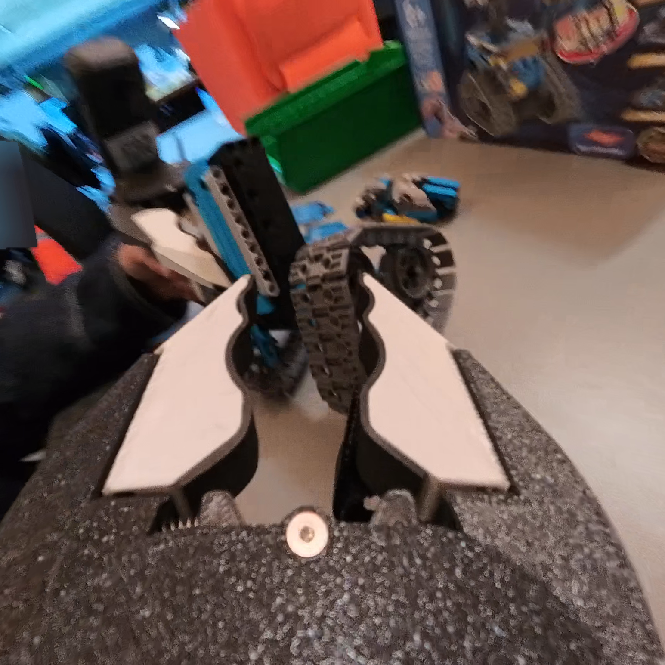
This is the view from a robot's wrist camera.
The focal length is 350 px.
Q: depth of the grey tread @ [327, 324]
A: Roughly 15.8 centimeters from the viewpoint.
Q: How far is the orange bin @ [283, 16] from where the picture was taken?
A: 54.8 centimeters from the camera.
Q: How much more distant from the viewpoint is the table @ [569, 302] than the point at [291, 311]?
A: Roughly 5.9 centimeters.
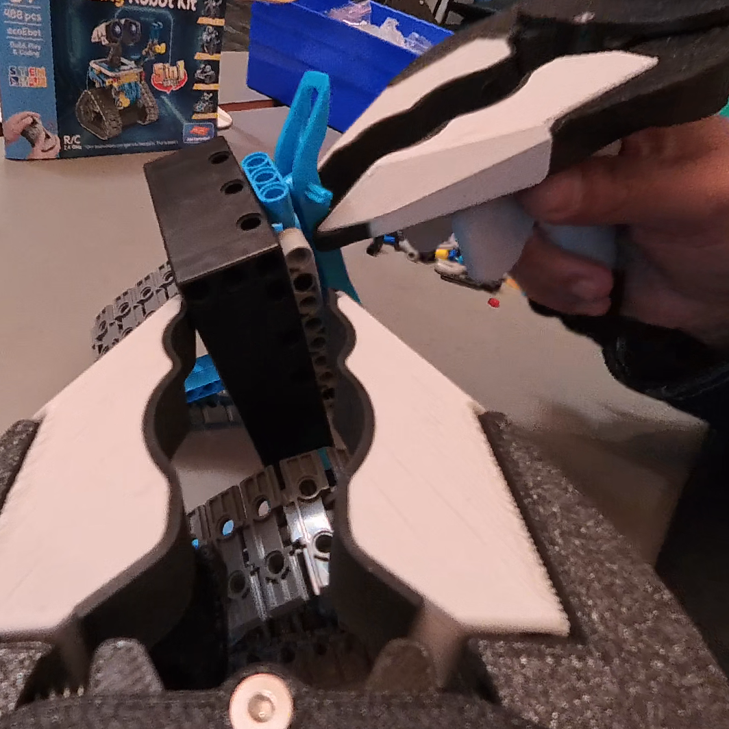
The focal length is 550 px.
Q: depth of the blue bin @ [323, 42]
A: Roughly 57.1 centimeters from the viewpoint.
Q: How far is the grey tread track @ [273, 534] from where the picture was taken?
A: 14.8 centimeters from the camera.
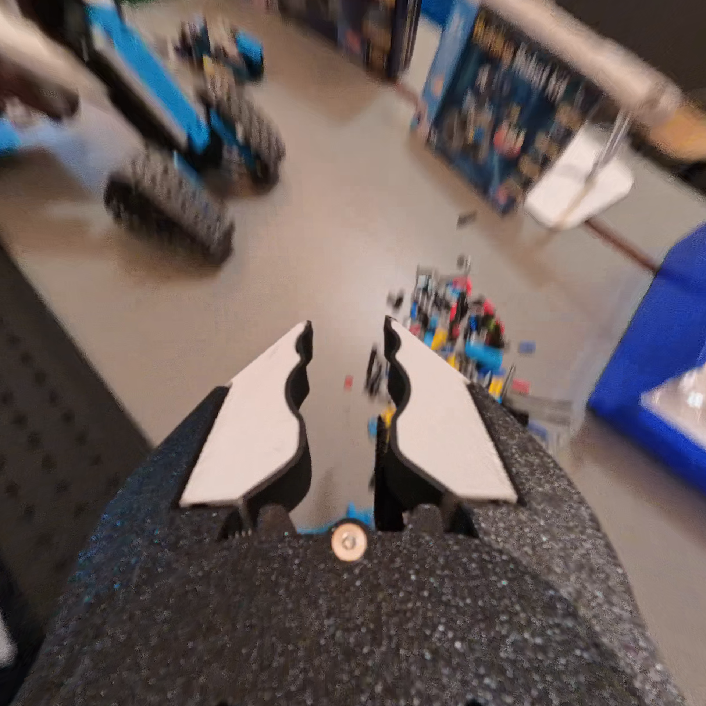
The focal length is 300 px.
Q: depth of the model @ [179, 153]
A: Roughly 25.6 centimeters from the viewpoint.
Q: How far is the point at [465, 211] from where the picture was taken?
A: 35.4 centimeters from the camera.
